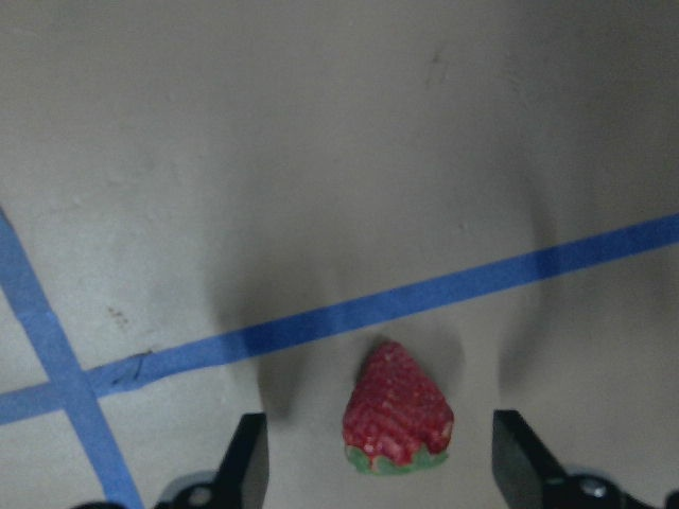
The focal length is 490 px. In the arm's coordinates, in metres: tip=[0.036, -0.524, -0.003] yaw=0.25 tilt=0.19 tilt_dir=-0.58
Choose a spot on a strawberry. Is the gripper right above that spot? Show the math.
Strawberry: pixel (399, 418)
Where the gripper would land: (378, 433)
Gap right in the picture ≈ 0.002 m
Gap up in the picture ≈ 0.020 m
Picture right, in the arm's axes = (cos(yaw), sin(yaw)) = (cos(0.25), sin(0.25)) = (0.969, 0.247)
Picture up, in the arm's axes = (-sin(yaw), cos(yaw)) = (-0.247, 0.969)
Move = gap right × picture right + gap up × picture up = 0.002 × (0.969, 0.247) + 0.020 × (-0.247, 0.969) = (-0.003, 0.020) m
New position = tip + move = (0.036, -0.524) + (-0.003, 0.020) = (0.033, -0.504) m
Distance to move = √((-0.003)² + 0.020²) = 0.02022 m
Lined up (within 0.02 m)? 0.02022 ≥ 0.02, so no
